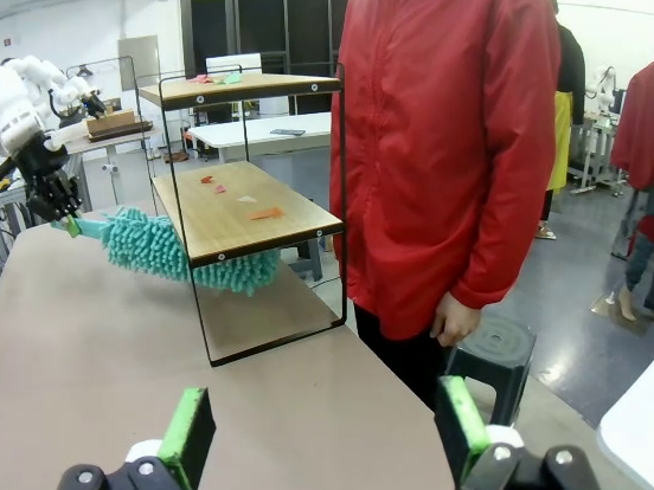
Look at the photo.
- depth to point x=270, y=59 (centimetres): 686.1
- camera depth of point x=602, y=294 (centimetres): 203.2
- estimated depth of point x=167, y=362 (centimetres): 53.9
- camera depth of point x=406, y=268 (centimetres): 64.8
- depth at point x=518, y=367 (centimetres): 112.0
